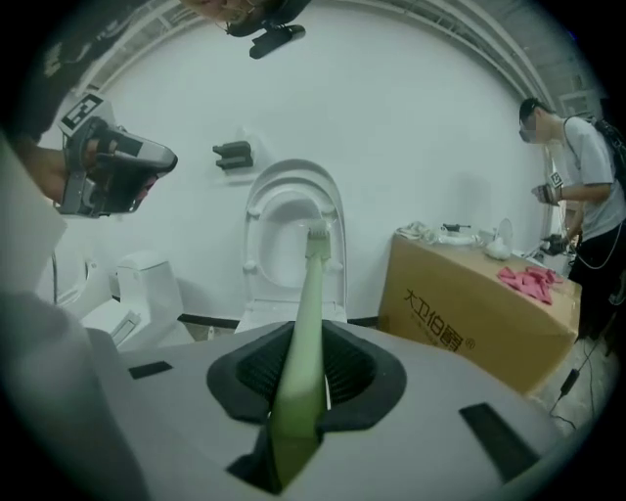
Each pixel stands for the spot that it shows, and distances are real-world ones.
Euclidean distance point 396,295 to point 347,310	0.313 metres
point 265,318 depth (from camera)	0.468 metres
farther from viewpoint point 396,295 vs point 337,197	Point 396,295
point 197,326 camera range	0.798 metres
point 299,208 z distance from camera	0.523 metres
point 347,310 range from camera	0.862 metres
